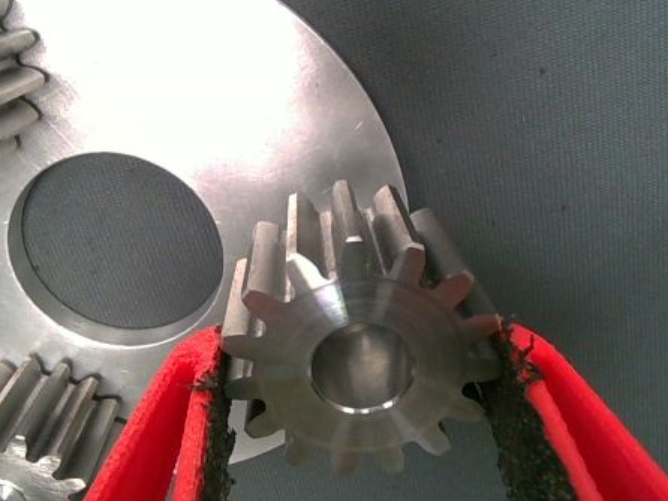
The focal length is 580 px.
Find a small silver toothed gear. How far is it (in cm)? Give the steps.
Position in the image: (355, 351)
Endpoints: (223, 328), (498, 328)
Size in the image = 498 - 223 = 275 px
Real size ≈ 4.0 cm
Depth = focal length * real size / size in the image = 580 * 4.0 / 275 = 8.4 cm
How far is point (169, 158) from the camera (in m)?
0.126
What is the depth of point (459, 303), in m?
0.085
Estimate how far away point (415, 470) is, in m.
0.170
